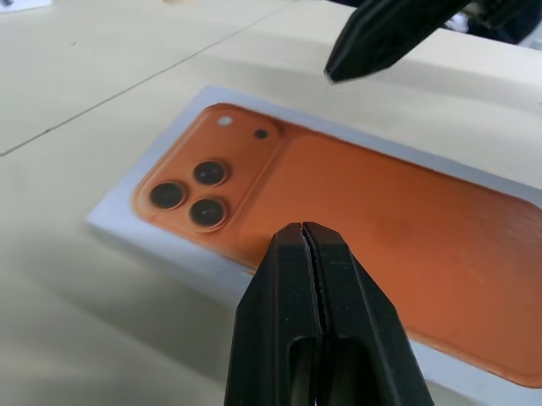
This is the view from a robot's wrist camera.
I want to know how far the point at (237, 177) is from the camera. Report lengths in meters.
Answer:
About 0.129 m from the camera.
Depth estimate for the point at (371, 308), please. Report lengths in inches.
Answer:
About 2.4 in from the camera.
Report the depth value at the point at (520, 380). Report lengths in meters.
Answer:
About 0.087 m from the camera.
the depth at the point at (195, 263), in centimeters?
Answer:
11.2 cm, roughly.
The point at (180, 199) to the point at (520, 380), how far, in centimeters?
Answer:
My estimate is 11.5 cm.
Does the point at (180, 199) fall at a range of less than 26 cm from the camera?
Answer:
yes
